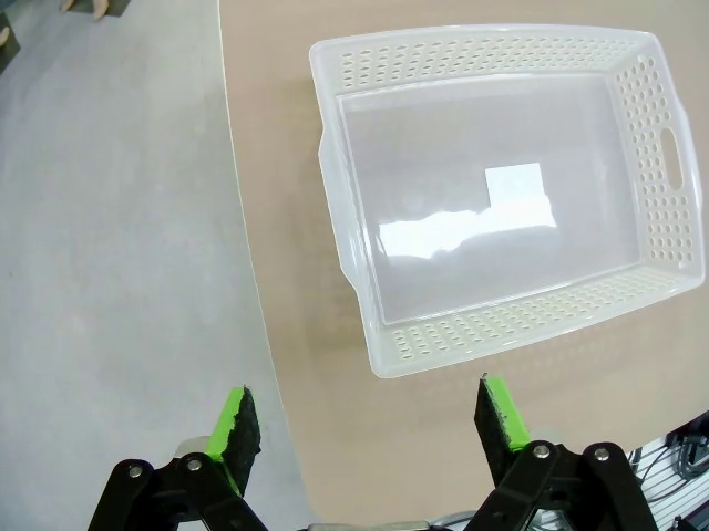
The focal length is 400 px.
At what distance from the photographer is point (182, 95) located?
1066mm

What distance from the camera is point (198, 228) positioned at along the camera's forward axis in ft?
3.643

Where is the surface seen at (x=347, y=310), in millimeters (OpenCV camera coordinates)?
(-5, 31, 311)

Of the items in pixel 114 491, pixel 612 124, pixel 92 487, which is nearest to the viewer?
pixel 114 491

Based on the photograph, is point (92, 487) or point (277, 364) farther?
point (92, 487)

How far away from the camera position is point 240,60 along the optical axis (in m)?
0.288

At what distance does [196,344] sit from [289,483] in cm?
52.0

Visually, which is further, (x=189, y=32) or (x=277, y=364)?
(x=189, y=32)

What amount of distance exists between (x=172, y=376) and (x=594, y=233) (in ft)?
3.979

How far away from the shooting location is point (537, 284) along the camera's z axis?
311 millimetres

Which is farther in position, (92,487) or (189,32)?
(92,487)

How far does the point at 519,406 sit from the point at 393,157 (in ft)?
0.781

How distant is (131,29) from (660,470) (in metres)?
1.829

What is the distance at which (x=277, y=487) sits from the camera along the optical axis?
1.117 meters

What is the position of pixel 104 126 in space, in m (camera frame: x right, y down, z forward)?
(-0.810, -0.469, 1.068)

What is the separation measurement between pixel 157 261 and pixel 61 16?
1.101 metres

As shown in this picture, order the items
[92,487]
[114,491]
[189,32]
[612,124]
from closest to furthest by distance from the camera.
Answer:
1. [114,491]
2. [612,124]
3. [189,32]
4. [92,487]

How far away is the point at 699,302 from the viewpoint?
31.5 cm

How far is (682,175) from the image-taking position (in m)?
0.239

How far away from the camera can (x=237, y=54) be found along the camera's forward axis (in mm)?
287

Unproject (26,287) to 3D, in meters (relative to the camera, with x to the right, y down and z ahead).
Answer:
(-1.191, 0.058, 1.107)

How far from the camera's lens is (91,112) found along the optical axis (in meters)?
1.060

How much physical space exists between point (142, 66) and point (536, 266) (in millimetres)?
1294
